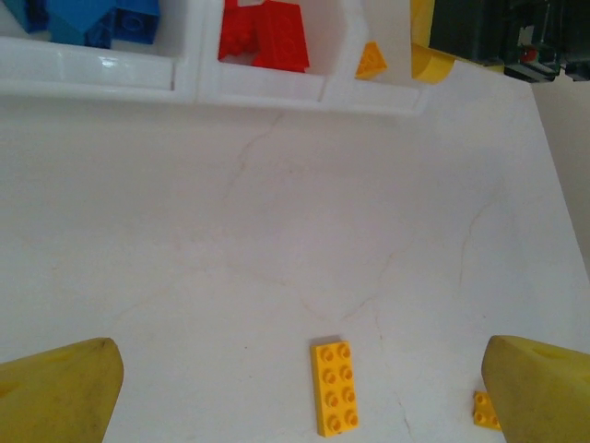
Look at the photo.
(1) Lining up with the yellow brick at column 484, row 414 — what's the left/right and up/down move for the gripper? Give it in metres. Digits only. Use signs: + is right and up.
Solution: (0.180, -0.247)
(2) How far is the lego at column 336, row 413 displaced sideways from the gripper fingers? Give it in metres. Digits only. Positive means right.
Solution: 0.028
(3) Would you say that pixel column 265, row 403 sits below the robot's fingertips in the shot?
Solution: yes
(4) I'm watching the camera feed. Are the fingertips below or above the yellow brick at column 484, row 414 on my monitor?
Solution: above
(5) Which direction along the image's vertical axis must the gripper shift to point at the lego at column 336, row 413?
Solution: down
